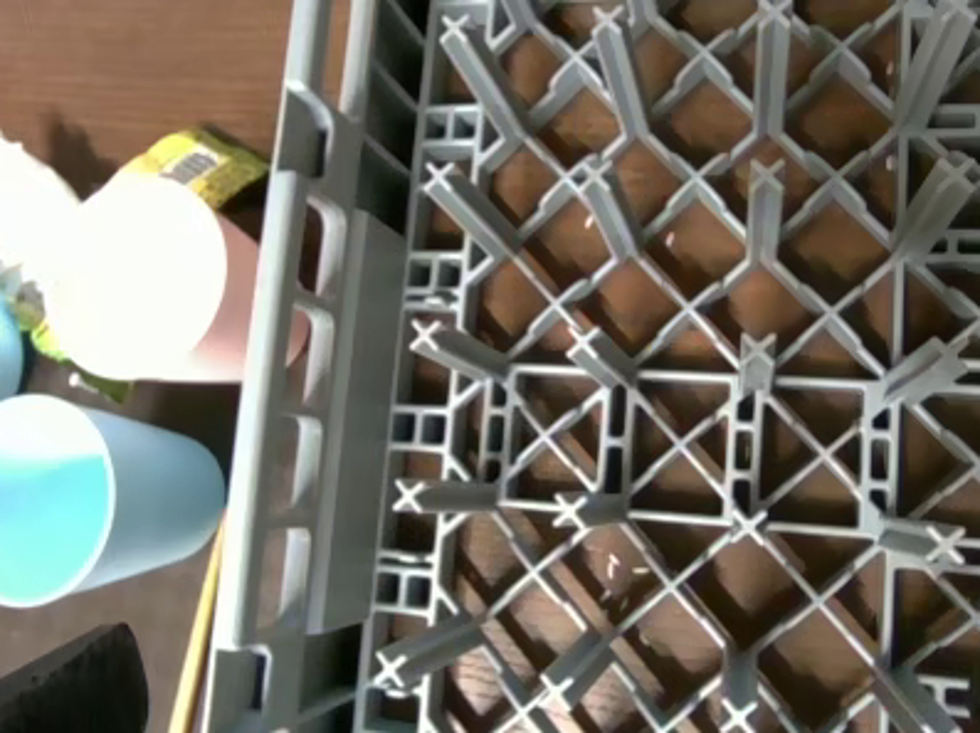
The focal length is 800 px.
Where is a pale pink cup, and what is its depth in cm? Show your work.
Pixel: (154, 277)
Edges: (141, 379), (163, 178)
Size in the image = sqrt((163 - 141)^2 + (379 - 178)^2) = 202 px
Actual size ≈ 7.6 cm
Distance = focal length * actual size / size in the image = 800 * 7.6 / 202 = 30.1 cm
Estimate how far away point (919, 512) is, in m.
0.293
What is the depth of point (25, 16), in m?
0.437
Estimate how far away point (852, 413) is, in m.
0.306
